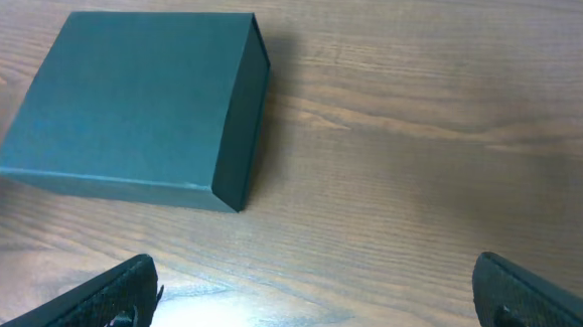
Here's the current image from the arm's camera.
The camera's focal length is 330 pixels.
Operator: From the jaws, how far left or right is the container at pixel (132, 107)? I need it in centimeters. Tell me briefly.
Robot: Approximately 15.6 centimeters left.
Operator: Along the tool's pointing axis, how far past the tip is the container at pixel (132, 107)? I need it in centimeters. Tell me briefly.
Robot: 20.3 centimeters in the pointing direction.
